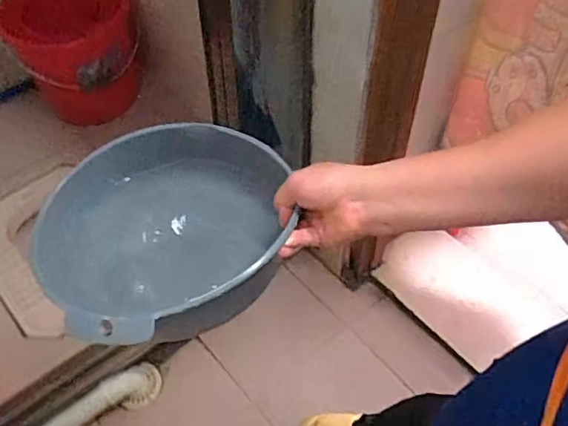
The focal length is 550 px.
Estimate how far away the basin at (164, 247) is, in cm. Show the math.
Edges: (33, 229), (293, 229)
True size ≈ 25.8 cm
Size in the image = 293 - 33 = 260 px
Distance from the camera = focal length * true size / size in the image = 550 * 25.8 / 260 = 54.6 cm
